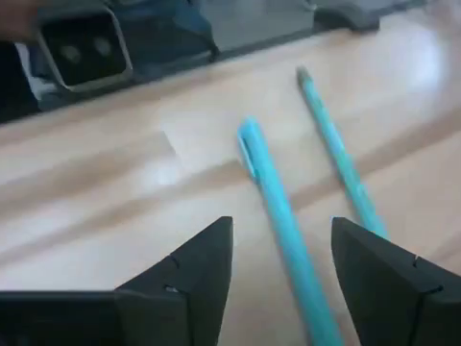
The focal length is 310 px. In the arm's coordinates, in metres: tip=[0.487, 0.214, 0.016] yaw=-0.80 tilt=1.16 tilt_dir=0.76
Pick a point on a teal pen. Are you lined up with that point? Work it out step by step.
Teal pen: at (351, 178)
Where the gripper would land if lowered straight down: (277, 258)
Offset right in the picture ≈ 0.037 m
Offset up in the picture ≈ 0.039 m
Picture right, in the arm's axes = (cos(yaw), sin(yaw)) = (cos(-0.80), sin(-0.80)) = (0.697, -0.717)
Picture up, in the arm's axes = (-sin(yaw), cos(yaw)) = (0.717, 0.697)
Move = offset right × picture right + offset up × picture up = 0.037 × (0.697, -0.717) + 0.039 × (0.717, 0.697) = (0.054, 0.001) m
New position = tip + move = (0.487, 0.214) + (0.054, 0.001) = (0.541, 0.215) m
Length of the move = √(0.054² + 0.001²) = 0.054 m
Lined up (within 0.02 m)? 0.054 ≥ 0.02, so no
